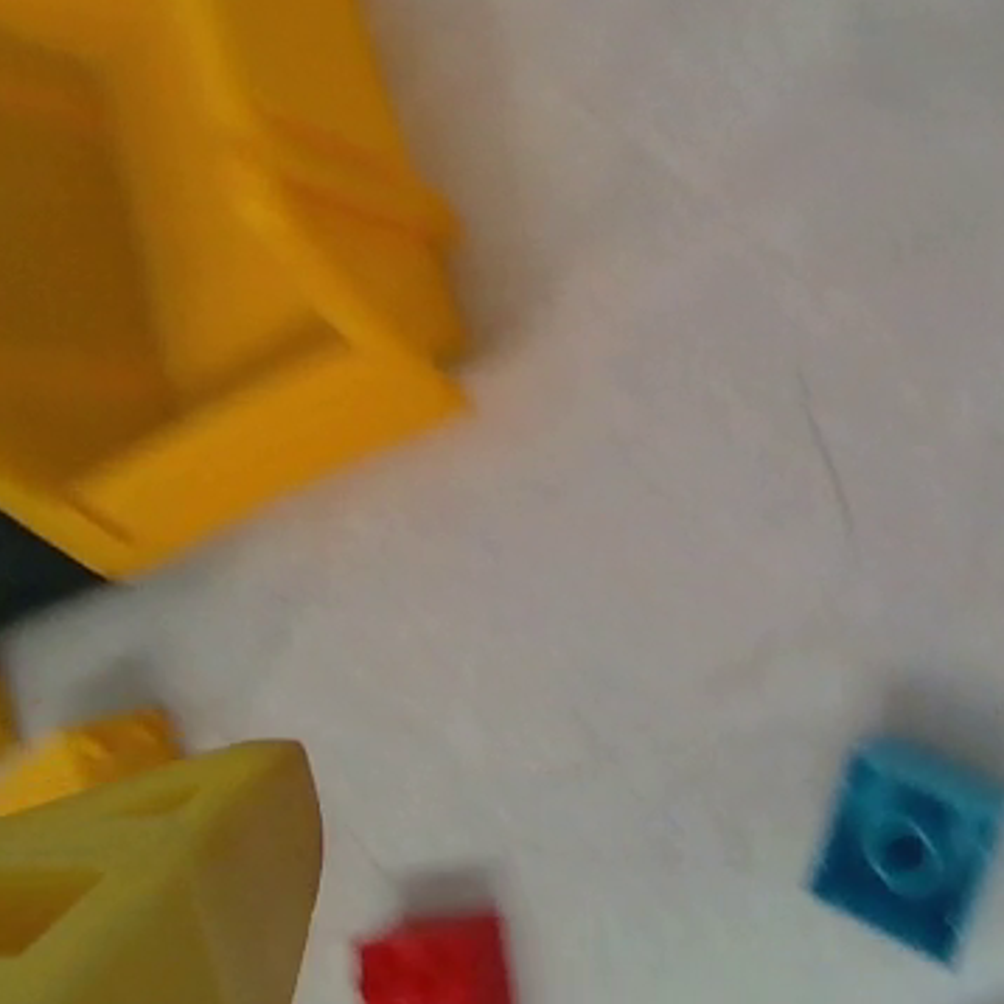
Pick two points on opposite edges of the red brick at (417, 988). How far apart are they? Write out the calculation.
Physical size ~ 3.6 cm
Edges: (360, 995), (507, 979)
Size in the image = sqrt((507 - 360)**2 + (995 - 979)**2) = 148 px
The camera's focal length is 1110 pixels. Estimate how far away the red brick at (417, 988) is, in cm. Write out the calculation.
Depth = focal length * physical size / size in the image = 1110 * 3.6 / 148 = 27.0 cm
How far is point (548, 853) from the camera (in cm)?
26.9
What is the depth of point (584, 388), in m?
0.275
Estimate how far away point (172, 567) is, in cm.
32.7
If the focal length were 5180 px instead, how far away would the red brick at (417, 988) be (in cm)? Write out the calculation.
Depth = focal length * physical size / size in the image = 5180 * 3.6 / 148 = 126.0 cm
